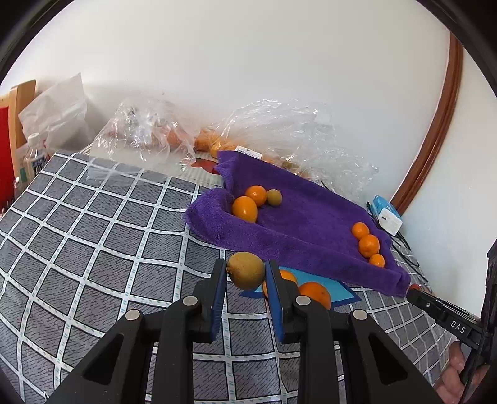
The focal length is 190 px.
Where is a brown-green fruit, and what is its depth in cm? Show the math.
Position in the image: (245, 269)
Edges: (245, 252), (245, 290)
Apparent span = 290 - 252 = 38 px
Real span ≈ 2.3 cm
Depth = focal length · real span / apparent span = 190 · 2.3 / 38 = 11.5 cm
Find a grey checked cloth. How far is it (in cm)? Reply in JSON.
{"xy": [88, 251], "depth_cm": 13.0}
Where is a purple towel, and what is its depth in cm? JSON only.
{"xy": [306, 233], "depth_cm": 27.8}
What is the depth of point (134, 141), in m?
0.249
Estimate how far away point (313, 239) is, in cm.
27.3
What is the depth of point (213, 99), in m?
0.394
